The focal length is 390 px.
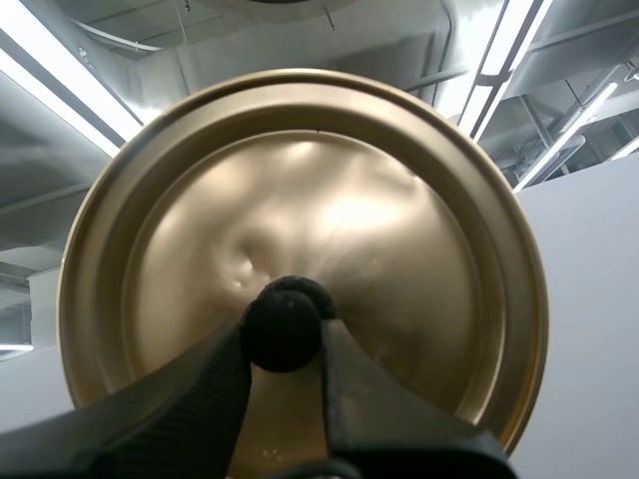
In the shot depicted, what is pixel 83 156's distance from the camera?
2.09m

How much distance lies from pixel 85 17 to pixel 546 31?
95.50 inches

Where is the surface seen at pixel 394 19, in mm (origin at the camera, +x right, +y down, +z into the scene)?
(310, -998, 1752)

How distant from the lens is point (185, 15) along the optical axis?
6.794 ft

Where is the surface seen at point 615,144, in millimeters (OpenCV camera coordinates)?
(3263, -1069, 4340)

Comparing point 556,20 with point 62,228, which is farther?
point 62,228

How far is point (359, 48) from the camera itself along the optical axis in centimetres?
187.4

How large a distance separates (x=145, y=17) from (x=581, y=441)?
8.173 ft

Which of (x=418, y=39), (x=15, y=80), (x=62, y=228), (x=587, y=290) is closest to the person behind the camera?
(x=587, y=290)

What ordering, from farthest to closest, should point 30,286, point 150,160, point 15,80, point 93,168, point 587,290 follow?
1. point 30,286
2. point 93,168
3. point 15,80
4. point 587,290
5. point 150,160

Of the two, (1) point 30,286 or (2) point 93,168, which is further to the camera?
(1) point 30,286

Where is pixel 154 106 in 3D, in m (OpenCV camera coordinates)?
(-0.898, -0.691, 2.011)

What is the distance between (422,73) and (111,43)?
5.627ft

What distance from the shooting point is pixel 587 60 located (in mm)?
2403

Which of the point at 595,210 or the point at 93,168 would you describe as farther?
the point at 93,168

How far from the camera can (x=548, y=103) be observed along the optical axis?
3.62 metres

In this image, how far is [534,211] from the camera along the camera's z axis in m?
0.47

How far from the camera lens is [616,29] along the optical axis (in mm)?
2200

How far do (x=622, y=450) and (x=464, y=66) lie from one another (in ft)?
7.02

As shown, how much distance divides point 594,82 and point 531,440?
12.190ft

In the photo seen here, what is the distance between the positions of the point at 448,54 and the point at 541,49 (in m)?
0.62

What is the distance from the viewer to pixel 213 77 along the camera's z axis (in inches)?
78.71

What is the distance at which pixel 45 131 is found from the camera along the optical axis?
6.098 ft
